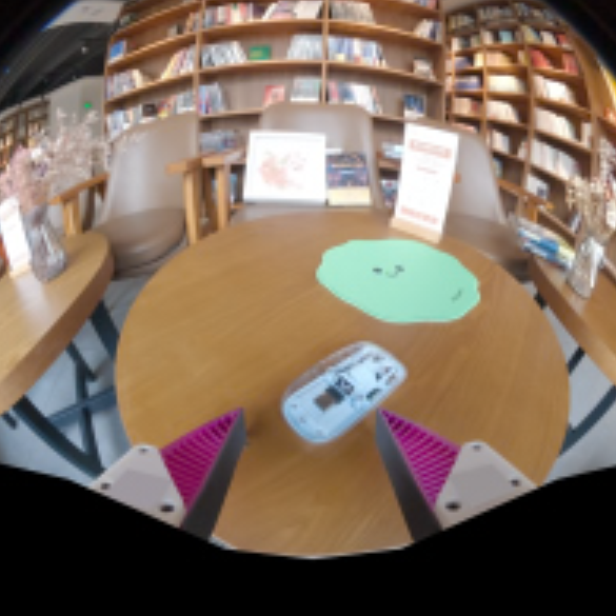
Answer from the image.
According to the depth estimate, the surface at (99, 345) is 36.3 in from the camera.
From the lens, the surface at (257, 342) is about 10.7 in away.
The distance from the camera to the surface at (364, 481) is 6.5 in.
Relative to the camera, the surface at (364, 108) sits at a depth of 35.8 in.
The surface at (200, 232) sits 33.4 in from the camera.
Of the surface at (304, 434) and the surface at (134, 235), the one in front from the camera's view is the surface at (304, 434).
